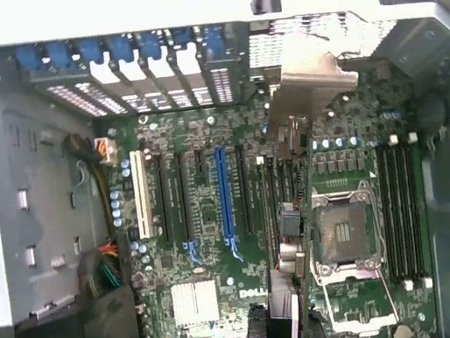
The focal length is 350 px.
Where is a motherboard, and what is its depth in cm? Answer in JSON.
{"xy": [202, 188], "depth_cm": 35.1}
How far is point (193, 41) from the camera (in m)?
0.239
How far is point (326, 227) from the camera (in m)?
0.355
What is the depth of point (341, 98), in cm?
35.5
